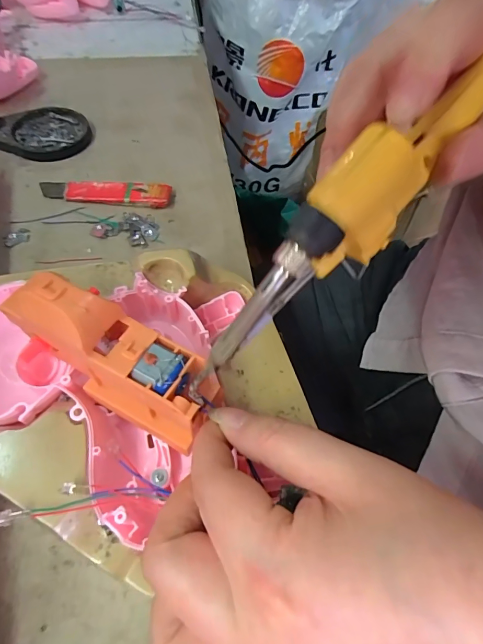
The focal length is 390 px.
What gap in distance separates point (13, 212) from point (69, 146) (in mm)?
86

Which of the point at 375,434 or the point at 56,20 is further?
the point at 56,20

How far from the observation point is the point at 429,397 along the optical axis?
23.3cm

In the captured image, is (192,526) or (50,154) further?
(50,154)

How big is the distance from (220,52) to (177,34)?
291 mm

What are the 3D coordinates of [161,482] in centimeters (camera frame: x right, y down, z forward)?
(-3.4, 6.9, 16.7)

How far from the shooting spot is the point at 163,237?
0.295 metres

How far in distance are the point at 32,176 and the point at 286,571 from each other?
34.7cm

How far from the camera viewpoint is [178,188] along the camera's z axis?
1.060ft

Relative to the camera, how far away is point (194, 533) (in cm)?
12.5

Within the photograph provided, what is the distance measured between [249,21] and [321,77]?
0.176 m

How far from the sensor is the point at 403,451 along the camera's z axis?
250 millimetres

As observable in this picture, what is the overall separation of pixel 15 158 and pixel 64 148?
0.139 ft

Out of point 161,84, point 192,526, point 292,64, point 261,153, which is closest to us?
point 192,526

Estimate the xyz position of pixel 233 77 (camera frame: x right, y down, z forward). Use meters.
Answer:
(-0.013, -0.433, 0.684)

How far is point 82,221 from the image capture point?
300 millimetres

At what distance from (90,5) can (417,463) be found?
2.080 ft

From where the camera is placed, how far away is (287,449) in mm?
130

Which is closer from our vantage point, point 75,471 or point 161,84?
point 75,471

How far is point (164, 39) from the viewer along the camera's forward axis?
46.7cm

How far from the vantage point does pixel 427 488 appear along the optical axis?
0.372 ft

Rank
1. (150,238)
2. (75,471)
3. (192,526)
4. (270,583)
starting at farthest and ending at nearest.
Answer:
(150,238), (75,471), (192,526), (270,583)

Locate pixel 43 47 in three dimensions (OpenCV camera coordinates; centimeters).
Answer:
(-23.2, -32.1, 45.1)
